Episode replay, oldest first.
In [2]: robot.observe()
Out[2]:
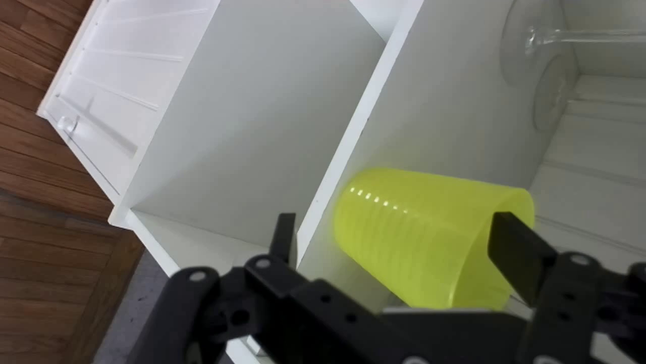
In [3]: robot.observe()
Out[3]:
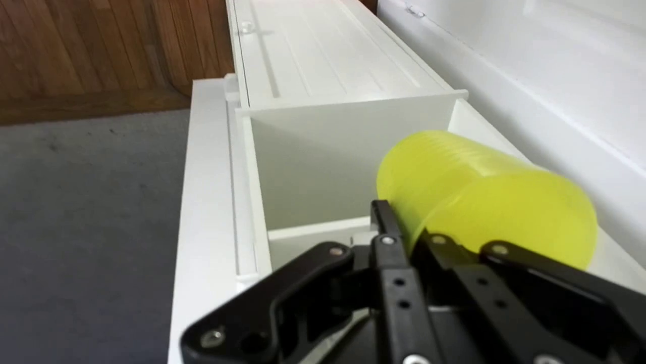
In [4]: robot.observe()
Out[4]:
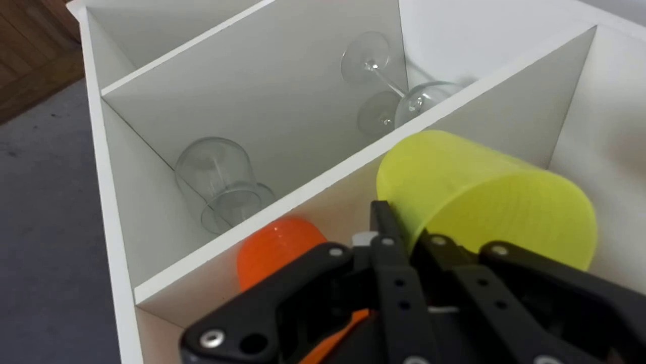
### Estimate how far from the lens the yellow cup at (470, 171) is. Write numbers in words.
Fifteen centimetres.

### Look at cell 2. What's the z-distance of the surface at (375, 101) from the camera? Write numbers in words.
Twenty-two centimetres.

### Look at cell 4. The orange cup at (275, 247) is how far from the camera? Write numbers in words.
Twenty-two centimetres.

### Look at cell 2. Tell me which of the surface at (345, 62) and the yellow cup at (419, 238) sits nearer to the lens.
The yellow cup at (419, 238).

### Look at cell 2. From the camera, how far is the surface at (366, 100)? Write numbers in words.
Twenty-two centimetres.

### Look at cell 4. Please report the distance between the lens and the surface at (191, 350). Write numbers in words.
Eight centimetres.

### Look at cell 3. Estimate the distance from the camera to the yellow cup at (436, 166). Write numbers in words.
Sixteen centimetres.

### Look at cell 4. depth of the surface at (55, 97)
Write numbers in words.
One hundred thirty-eight centimetres.

